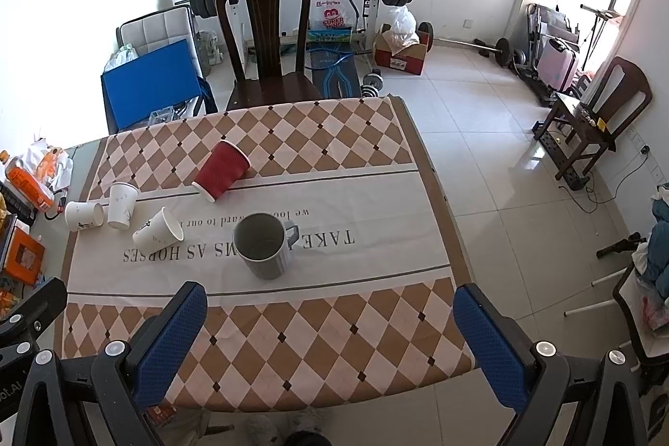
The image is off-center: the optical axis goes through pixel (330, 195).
how far is the red cup from the camera along each axis (x right, y down, z forward)? give three numbers in metres. (-0.199, -0.075, 0.565)
Assuming the axes x right, y down, z forward, what is the location of the grey mug in metres relative to the camera? (-0.112, 0.066, 0.498)
